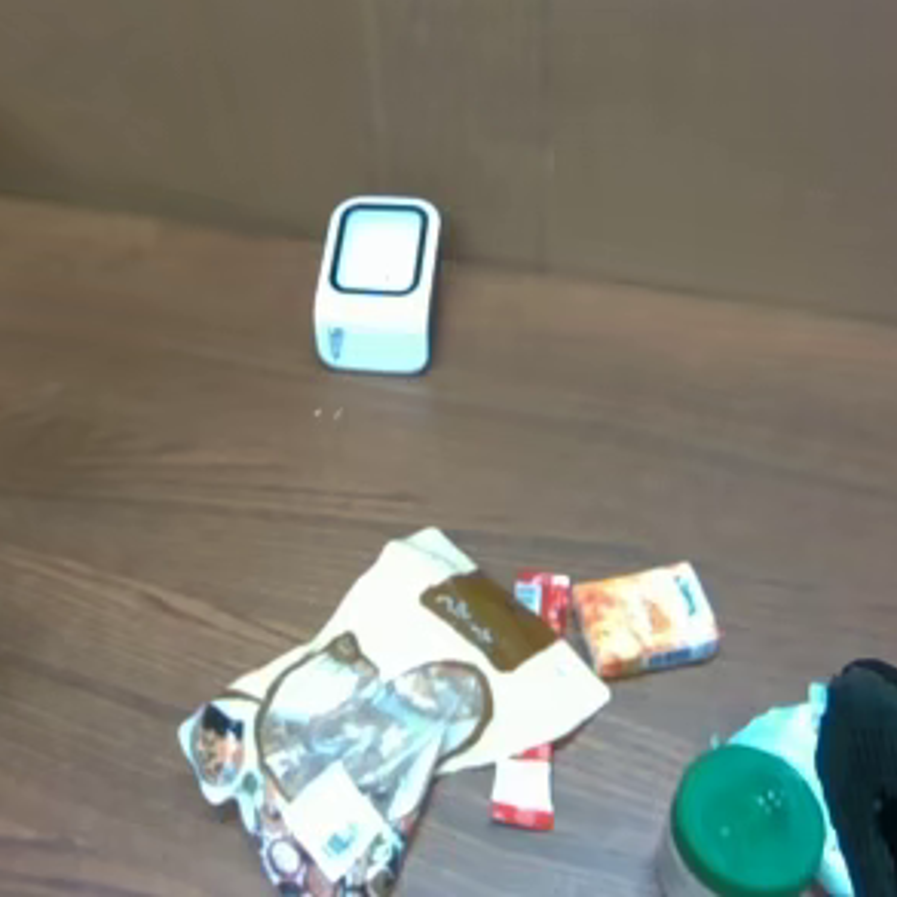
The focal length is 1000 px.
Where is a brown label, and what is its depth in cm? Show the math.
Position in the image: (469, 601)
Opposite edges: (448, 582), (531, 654)
Apparent span = sqrt((531 - 448)^2 + (654 - 582)^2) = 110 px
Physical span ≈ 6.5 cm
Distance = focal length * physical span / apparent span = 1000 * 6.5 / 110 = 59.1 cm
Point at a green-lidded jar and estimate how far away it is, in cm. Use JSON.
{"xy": [748, 821], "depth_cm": 44.8}
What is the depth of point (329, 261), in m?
0.79
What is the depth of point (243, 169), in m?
0.92
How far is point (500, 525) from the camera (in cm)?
68.0
